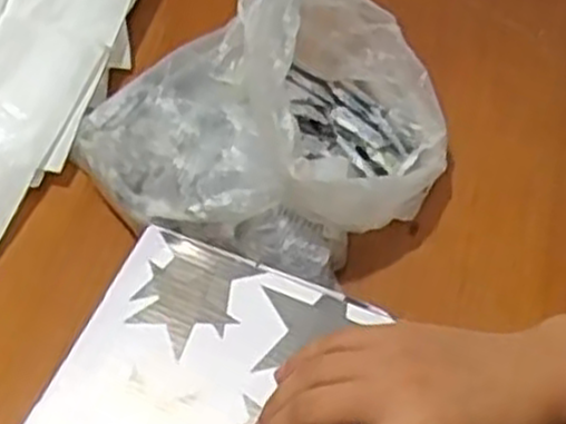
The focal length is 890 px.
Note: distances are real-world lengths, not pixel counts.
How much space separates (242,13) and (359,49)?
90 millimetres

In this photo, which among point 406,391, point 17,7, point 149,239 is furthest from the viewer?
point 17,7

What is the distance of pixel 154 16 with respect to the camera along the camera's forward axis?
696 millimetres

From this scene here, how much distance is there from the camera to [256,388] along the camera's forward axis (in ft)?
1.39

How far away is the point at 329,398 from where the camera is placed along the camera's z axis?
1.231ft

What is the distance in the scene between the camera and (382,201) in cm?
52.8

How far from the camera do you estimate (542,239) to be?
57.8 centimetres

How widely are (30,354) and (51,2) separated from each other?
0.27 m

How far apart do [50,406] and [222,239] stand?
0.15 metres

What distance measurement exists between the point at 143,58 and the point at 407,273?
25.9 cm

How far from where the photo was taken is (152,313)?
17.39 inches

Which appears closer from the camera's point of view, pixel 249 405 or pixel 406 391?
pixel 406 391

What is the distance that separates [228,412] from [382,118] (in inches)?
9.86

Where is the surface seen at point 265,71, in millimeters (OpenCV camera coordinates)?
(-10, -80, 501)

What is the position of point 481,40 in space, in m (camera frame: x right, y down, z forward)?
(0.150, -0.129, 0.659)

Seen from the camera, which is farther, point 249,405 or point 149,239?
point 149,239

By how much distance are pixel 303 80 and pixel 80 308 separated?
0.672 feet

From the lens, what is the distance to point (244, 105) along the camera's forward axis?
1.766ft

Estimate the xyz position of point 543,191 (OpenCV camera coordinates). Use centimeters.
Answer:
(17.8, -1.4, 59.9)

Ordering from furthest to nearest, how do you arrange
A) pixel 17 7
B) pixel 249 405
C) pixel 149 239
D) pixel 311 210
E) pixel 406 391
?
1. pixel 17 7
2. pixel 311 210
3. pixel 149 239
4. pixel 249 405
5. pixel 406 391

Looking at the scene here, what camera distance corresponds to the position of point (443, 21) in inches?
26.37

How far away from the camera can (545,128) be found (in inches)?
24.54

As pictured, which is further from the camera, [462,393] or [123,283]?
[123,283]
